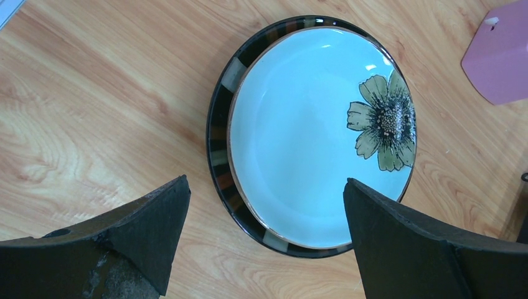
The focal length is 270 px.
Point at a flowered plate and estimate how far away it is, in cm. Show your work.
Position in the image: (312, 141)
Edges: (230, 214), (387, 54)
Size in the image = √((387 − 230)² + (214 − 54)²) = 224 px
Physical size ≈ 21.1 cm
Distance from the camera = focal length × physical size ÷ size in the image = 270 × 21.1 ÷ 224 = 25.4 cm
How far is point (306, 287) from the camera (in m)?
0.28
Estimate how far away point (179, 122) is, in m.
0.23
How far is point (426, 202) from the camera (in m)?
0.34
